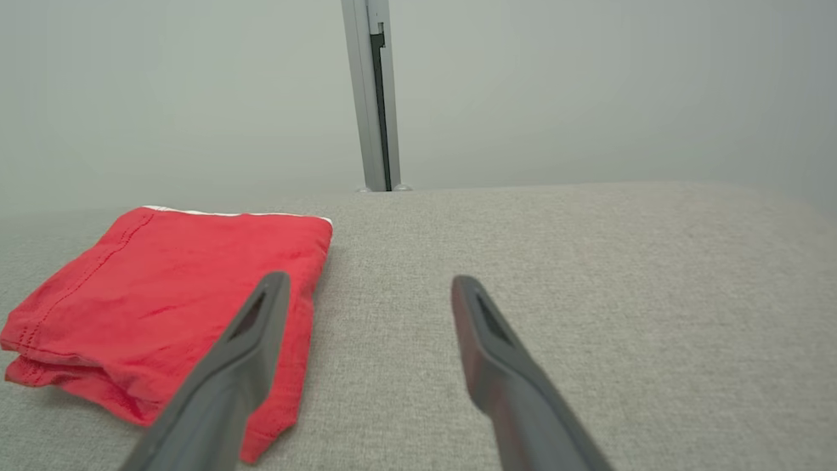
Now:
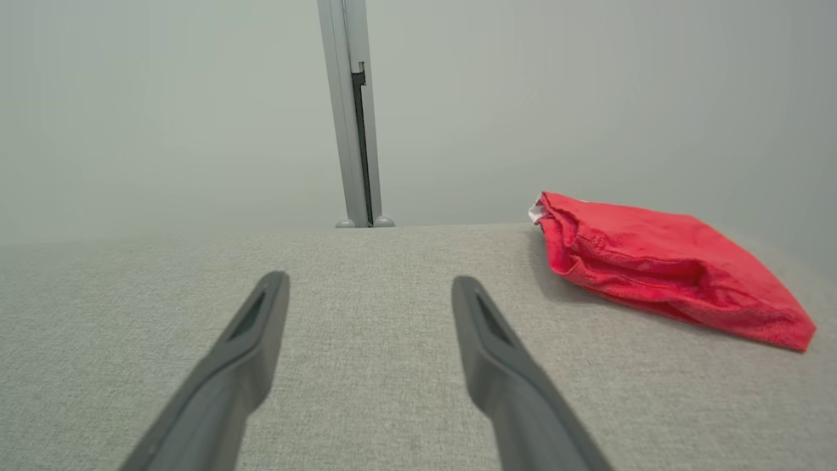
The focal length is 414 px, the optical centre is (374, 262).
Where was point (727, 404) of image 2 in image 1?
[770, 355]
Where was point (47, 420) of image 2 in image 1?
hidden
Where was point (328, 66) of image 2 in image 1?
[346, 28]
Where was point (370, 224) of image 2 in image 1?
[389, 189]
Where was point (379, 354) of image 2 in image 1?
[410, 308]
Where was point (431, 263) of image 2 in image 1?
[458, 222]
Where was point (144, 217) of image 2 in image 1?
[162, 187]
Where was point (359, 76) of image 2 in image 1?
[378, 37]
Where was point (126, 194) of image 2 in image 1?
[144, 164]
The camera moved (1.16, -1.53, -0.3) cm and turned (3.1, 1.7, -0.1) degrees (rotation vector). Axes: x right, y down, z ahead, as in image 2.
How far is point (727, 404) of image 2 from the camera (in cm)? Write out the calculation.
Match in image 1: (770, 355)
Lens distortion: too large to triangulate
Estimated depth: about 20.8 cm
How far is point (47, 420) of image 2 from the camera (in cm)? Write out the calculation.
Match in image 1: hidden, so can't triangulate
Estimated depth: about 23.6 cm
